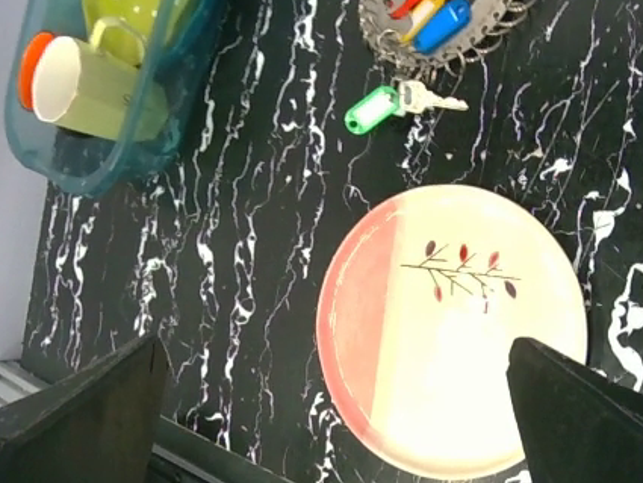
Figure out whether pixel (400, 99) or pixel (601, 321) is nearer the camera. pixel (601, 321)
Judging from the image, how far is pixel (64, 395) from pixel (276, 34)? 51.1 centimetres
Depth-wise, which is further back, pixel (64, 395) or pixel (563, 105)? pixel (563, 105)
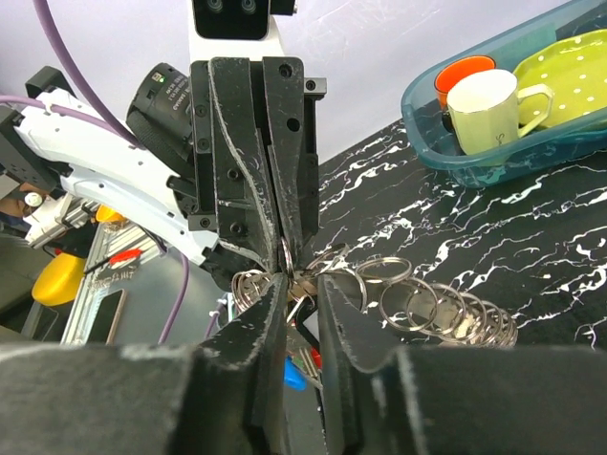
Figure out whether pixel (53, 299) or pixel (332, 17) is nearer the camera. pixel (332, 17)
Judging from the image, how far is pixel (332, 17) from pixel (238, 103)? 53.3 centimetres
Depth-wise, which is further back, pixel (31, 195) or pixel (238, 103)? pixel (31, 195)
